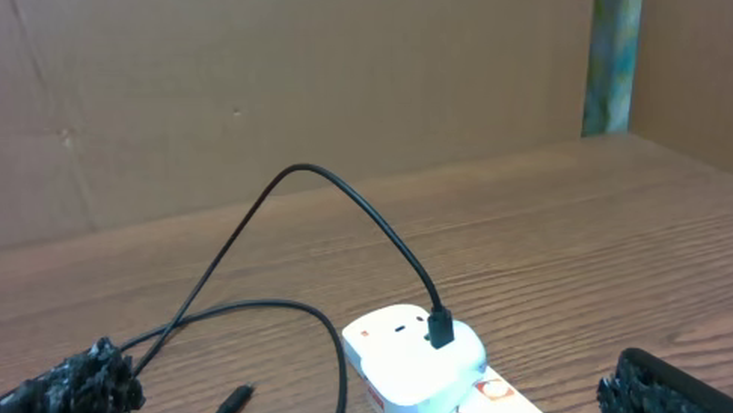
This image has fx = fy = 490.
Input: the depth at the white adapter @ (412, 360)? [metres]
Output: 0.277 meters
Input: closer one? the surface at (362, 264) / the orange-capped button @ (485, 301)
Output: I can't tell, because I don't see any orange-capped button.
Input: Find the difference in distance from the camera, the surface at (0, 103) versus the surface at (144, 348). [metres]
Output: 0.134 meters
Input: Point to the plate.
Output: This photo doesn't show any plate.
